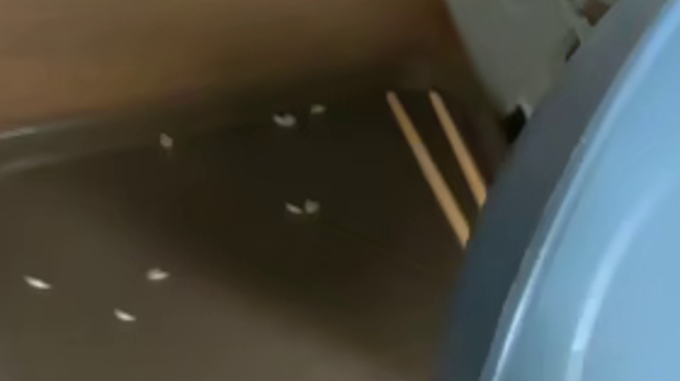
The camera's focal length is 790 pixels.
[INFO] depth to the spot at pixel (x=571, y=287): 11.6 cm
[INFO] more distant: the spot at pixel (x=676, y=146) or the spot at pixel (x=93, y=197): the spot at pixel (x=93, y=197)
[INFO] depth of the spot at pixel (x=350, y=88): 45.3 cm
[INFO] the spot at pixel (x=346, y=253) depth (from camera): 41.4 cm
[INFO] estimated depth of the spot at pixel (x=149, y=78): 44.0 cm
